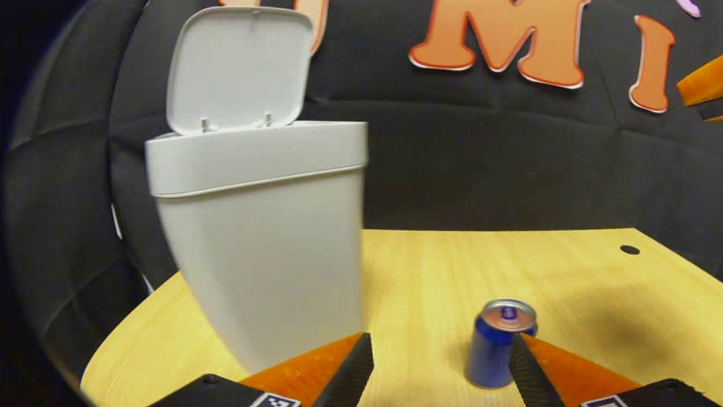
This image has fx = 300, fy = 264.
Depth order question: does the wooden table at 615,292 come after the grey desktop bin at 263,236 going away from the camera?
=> yes
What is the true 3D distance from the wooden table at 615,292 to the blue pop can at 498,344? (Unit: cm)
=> It's about 35.1 centimeters.
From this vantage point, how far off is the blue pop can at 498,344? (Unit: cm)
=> 21.1 centimeters, roughly.
